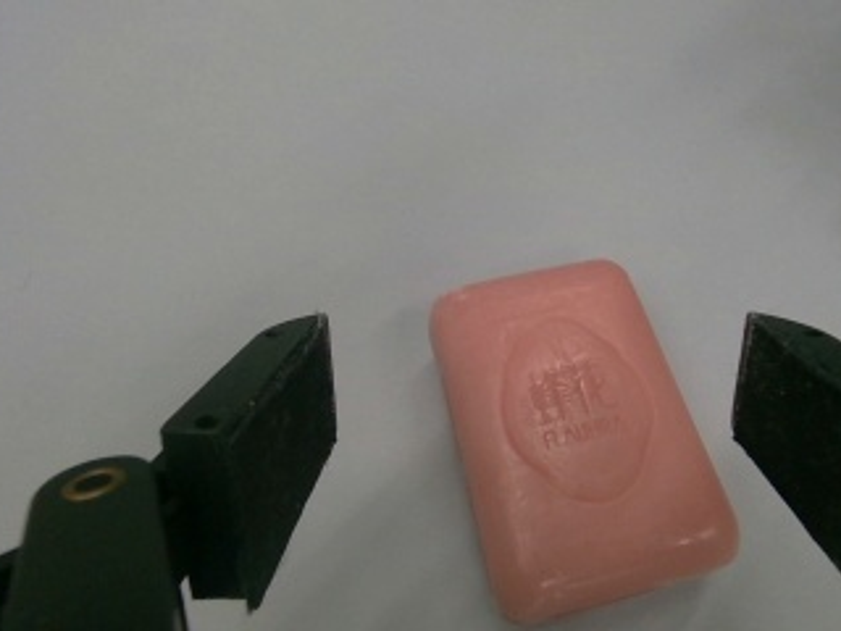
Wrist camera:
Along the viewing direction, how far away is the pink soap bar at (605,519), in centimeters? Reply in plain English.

Along the camera's viewing axis, the pink soap bar at (605,519) is 11.2cm out.

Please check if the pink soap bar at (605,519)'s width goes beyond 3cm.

Yes

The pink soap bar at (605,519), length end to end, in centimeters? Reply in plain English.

At its longest, the pink soap bar at (605,519) measures roughly 7.3cm.

